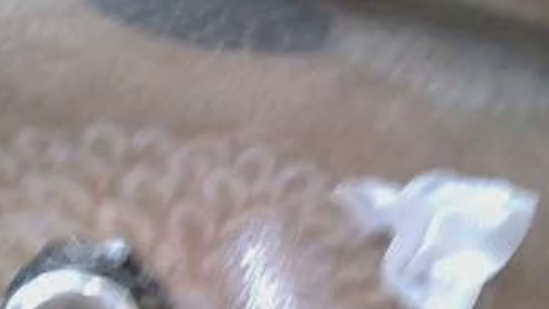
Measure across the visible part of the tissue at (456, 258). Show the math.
True span ≈ 10.3 cm
Edge pixels: (385, 286), (527, 231)
Span in the image = √((527 - 385)² + (286 - 231)²) = 152 px
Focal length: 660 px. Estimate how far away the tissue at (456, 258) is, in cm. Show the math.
Depth = focal length · true span / span in the image = 660 · 10.3 / 152 = 44.7 cm
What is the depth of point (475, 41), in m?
1.05
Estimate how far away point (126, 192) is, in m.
0.48
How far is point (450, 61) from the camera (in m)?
0.94
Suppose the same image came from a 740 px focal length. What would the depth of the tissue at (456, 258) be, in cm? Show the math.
Depth = focal length · true span / span in the image = 740 · 10.3 / 152 = 50.1 cm
